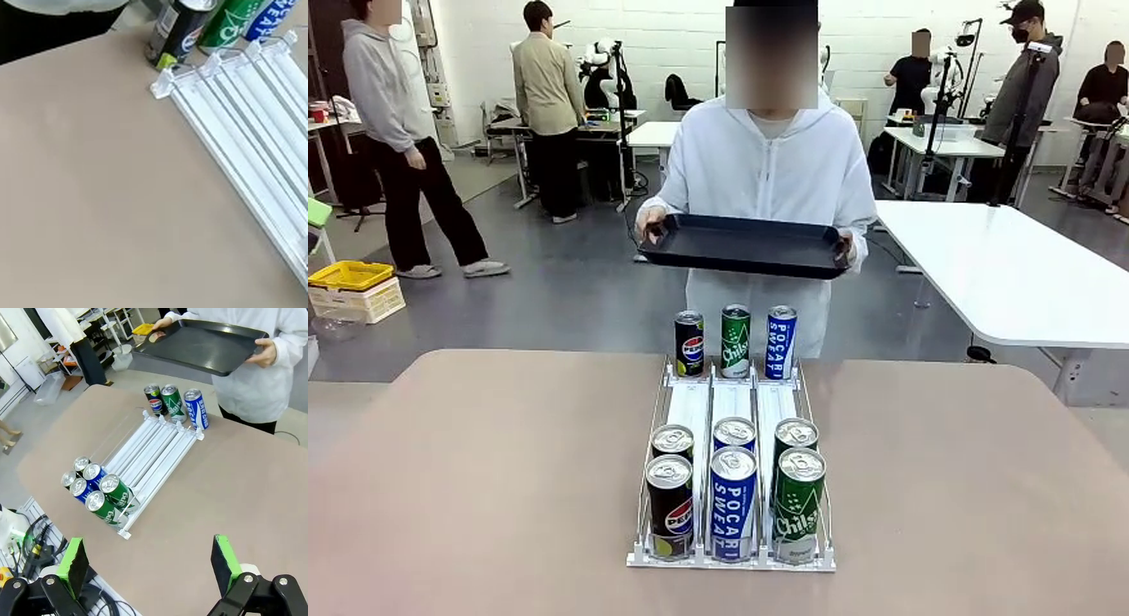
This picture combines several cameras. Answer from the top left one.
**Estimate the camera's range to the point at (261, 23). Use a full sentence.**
The point at (261, 23) is at a depth of 74.5 centimetres.

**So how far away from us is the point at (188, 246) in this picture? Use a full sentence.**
Along the camera's viewing axis, the point at (188, 246) is 57.8 centimetres out.

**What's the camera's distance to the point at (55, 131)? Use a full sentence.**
The distance from the camera to the point at (55, 131) is 59.7 centimetres.

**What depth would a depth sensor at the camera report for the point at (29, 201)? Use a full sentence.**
The camera is separated from the point at (29, 201) by 54.9 centimetres.

